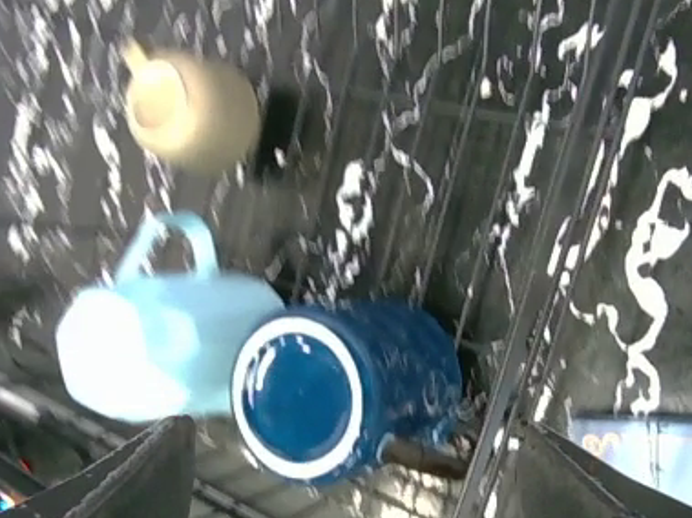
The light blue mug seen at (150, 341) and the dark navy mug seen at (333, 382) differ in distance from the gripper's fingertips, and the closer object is the dark navy mug.
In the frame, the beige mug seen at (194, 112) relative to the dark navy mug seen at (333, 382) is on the left.
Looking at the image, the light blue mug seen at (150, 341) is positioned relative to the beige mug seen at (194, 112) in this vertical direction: down.
